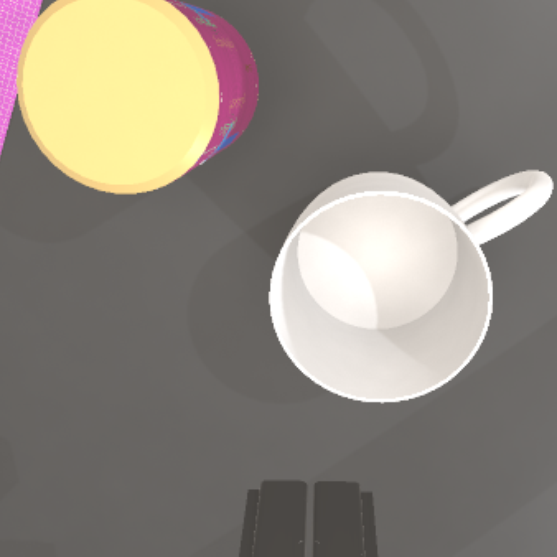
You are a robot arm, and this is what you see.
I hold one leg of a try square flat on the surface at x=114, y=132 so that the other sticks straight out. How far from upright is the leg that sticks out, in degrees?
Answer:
About 0°.
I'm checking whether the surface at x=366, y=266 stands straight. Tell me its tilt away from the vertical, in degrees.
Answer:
About 90°.
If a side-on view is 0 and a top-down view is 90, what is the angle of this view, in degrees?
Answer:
About 72°.
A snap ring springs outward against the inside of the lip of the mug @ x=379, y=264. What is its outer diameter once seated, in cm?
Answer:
About 9.0 cm.
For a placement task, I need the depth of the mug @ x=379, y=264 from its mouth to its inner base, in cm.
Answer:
About 7.6 cm.
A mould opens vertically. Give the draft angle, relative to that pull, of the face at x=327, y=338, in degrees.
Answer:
About 3°.
